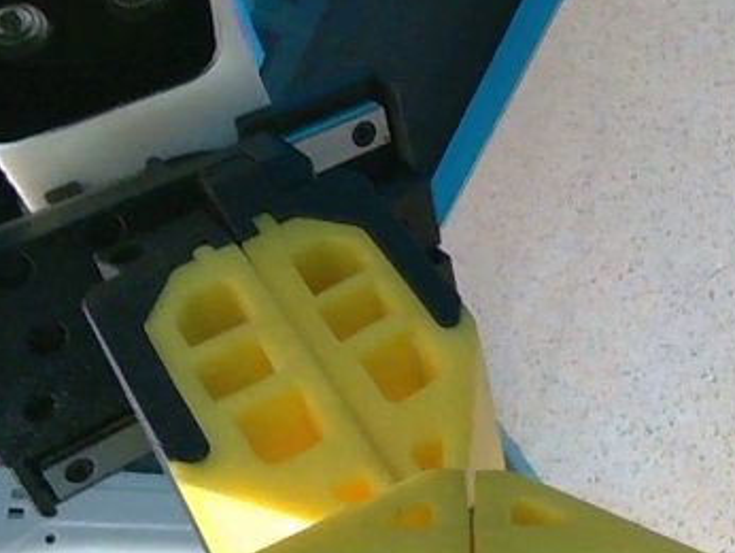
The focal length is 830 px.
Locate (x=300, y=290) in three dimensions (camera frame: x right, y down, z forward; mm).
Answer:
(-11, 2, 137)

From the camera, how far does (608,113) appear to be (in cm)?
61.7

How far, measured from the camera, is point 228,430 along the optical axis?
12.2cm

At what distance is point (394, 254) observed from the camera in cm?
14.1

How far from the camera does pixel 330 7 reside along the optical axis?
731 millimetres

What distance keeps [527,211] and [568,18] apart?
175 millimetres

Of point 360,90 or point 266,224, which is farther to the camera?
point 360,90

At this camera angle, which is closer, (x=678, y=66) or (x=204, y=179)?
(x=204, y=179)

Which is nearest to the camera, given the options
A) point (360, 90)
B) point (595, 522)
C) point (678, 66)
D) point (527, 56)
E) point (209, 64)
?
point (595, 522)

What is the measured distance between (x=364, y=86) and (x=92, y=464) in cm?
9.8

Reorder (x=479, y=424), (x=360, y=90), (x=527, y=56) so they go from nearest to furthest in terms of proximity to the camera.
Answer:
(x=479, y=424) < (x=360, y=90) < (x=527, y=56)

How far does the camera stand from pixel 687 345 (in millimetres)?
503

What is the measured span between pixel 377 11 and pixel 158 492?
454 mm

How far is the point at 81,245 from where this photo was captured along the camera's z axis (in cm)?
15.2

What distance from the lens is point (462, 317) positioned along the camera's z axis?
13.3 cm

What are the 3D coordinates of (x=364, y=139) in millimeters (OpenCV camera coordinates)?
(-1, -30, 182)

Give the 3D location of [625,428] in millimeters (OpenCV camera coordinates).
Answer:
(167, 98, 532)

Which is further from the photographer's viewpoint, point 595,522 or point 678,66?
point 678,66

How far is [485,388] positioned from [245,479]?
38mm

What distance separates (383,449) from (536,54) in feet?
2.150

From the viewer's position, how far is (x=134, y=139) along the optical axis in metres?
0.164

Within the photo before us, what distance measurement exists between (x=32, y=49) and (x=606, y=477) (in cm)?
48.8

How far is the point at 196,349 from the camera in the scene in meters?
0.130
